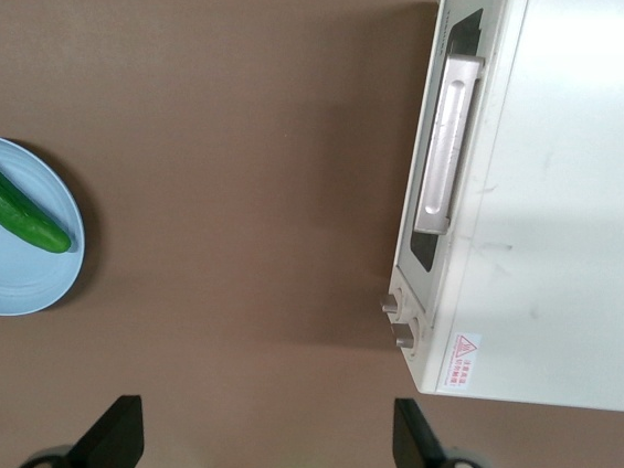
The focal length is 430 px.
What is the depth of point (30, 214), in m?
0.486
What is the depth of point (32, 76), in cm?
47.0
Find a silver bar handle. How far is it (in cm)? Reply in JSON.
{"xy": [461, 70], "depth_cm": 30.3}
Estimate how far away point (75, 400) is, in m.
0.601
